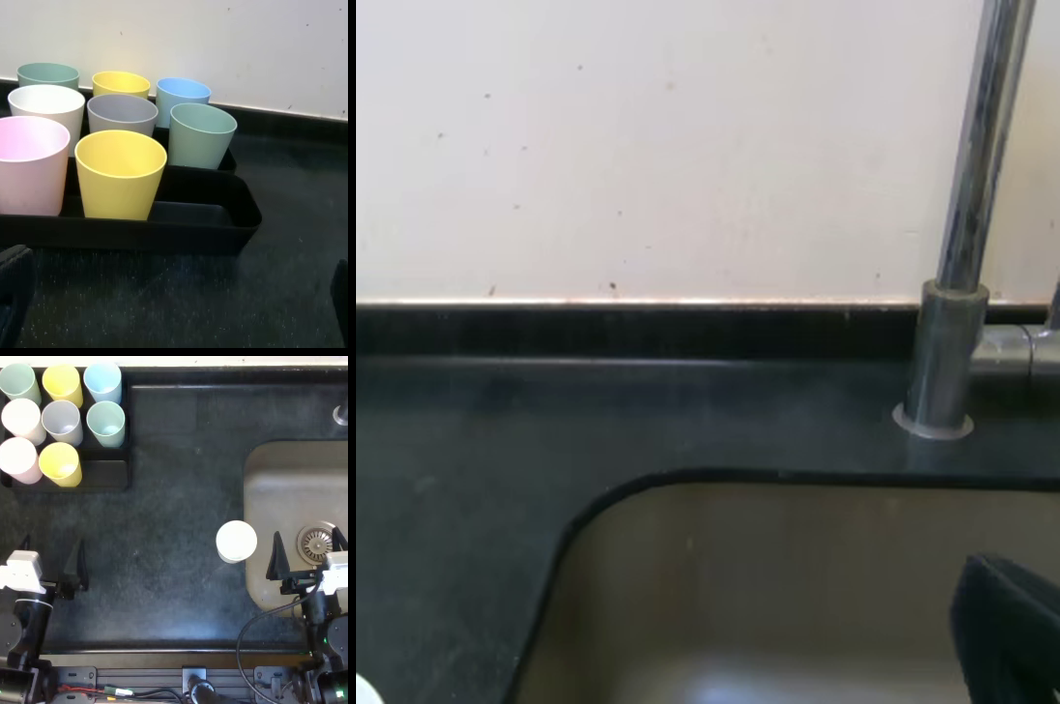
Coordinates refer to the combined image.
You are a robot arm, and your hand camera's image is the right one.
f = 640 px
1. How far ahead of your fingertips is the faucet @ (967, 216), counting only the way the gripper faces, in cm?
roughly 27.6 cm
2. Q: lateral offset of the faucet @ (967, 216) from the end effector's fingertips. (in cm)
16.9 cm right
